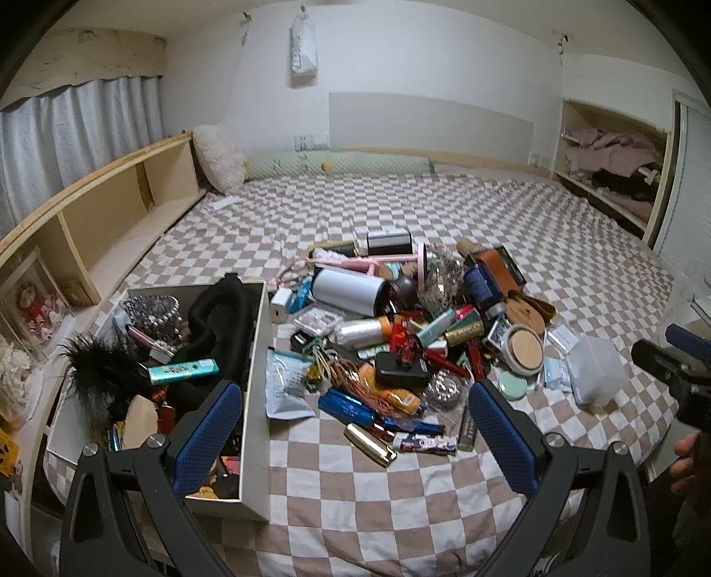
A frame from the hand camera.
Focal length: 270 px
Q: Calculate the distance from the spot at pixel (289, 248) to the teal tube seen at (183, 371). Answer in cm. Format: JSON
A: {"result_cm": 48.5}
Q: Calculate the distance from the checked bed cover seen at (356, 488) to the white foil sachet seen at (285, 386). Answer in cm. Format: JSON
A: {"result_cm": 15.6}
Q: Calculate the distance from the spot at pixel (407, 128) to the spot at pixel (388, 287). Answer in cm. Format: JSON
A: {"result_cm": 109.8}
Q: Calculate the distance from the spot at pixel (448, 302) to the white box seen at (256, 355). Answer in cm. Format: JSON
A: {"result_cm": 31.5}
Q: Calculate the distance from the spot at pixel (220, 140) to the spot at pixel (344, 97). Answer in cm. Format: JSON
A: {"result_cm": 60.5}
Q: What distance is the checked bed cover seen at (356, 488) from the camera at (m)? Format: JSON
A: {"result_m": 0.262}
